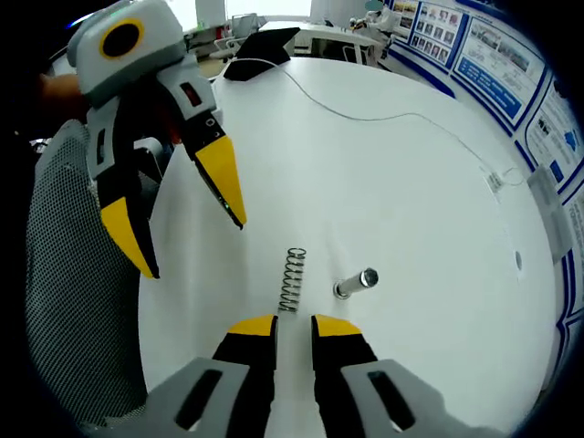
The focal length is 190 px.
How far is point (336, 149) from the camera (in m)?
0.226
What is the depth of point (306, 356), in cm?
12.6
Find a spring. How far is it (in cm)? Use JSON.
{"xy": [288, 303], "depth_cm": 14.4}
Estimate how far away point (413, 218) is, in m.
0.187
